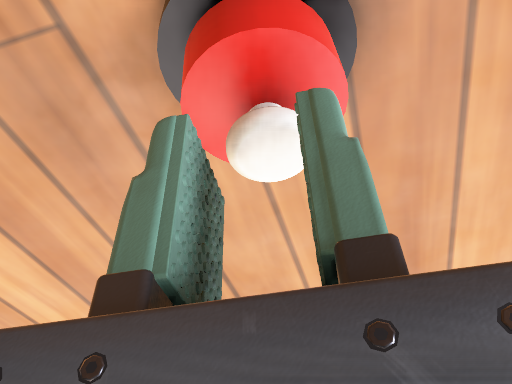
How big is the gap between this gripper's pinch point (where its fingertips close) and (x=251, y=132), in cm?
1.7

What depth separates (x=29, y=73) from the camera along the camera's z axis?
0.687 feet

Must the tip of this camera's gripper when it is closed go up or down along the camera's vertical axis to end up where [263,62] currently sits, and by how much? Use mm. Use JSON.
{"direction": "up", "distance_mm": 34}

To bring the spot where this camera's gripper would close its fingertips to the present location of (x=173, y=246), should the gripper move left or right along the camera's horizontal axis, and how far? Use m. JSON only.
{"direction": "left", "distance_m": 0.017}

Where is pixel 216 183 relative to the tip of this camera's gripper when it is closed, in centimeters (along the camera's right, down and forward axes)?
(-1.2, 0.9, 0.4)

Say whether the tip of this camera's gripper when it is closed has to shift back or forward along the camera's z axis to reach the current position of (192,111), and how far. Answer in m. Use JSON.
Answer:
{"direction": "forward", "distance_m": 0.039}

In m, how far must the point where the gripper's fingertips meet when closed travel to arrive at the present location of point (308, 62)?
0.05

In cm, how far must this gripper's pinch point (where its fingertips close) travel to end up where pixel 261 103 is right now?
3.7

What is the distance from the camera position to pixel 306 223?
31.0 cm

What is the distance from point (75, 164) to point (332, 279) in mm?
209

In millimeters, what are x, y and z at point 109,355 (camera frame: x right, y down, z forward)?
(-23, 25, 67)

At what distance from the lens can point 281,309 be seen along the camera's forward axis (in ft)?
0.22

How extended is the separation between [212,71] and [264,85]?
0.064 feet

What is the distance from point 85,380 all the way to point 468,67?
22.8cm

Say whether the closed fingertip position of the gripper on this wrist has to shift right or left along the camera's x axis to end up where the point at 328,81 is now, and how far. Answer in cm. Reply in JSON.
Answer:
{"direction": "right", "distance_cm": 2.7}

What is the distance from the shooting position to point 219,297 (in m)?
0.12

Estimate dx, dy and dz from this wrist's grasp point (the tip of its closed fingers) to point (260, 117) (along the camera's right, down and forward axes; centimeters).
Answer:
(0.2, -1.3, 1.3)

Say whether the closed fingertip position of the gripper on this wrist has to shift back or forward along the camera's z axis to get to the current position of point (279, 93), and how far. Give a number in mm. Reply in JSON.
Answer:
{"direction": "forward", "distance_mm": 32}

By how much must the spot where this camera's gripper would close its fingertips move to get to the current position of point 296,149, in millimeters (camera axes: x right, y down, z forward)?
(14, -3, 21)

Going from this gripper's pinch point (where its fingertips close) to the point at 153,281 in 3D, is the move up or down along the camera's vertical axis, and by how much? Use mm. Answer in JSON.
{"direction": "down", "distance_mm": 29}
